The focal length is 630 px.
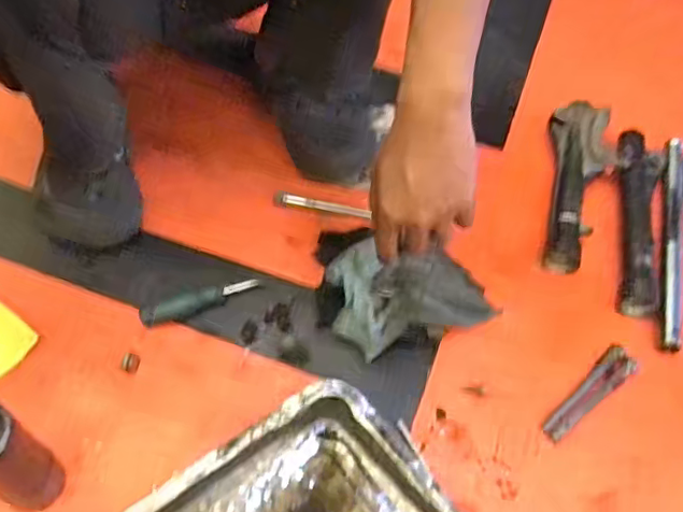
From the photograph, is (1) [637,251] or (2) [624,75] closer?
(1) [637,251]

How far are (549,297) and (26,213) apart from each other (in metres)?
0.678

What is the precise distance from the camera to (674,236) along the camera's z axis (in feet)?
2.618

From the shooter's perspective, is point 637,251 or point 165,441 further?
point 637,251

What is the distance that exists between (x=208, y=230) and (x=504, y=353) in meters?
0.383

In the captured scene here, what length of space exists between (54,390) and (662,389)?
24.93 inches

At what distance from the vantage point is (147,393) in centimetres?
64.4

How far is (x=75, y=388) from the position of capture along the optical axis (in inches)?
24.90

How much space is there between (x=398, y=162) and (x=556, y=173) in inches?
16.57

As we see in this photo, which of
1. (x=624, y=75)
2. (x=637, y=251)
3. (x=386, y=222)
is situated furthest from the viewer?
(x=624, y=75)

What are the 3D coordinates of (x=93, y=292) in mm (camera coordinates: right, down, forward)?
(-274, 40, 694)

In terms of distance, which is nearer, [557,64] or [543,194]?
[543,194]

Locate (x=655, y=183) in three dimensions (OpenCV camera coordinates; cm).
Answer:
(42.4, -9.8, 84.9)

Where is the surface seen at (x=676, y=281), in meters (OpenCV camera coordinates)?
(0.401, 0.030, 0.755)

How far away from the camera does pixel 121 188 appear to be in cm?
74.9

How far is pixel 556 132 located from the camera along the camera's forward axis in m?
0.880

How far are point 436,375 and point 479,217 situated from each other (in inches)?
9.17

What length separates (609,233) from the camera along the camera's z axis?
2.660 feet

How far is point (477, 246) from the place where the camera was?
30.26 inches

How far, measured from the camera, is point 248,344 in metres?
0.685

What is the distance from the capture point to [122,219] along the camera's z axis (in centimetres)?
75.0

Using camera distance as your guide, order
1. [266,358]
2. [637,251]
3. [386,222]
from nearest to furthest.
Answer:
[386,222] → [266,358] → [637,251]

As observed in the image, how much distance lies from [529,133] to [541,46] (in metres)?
0.234
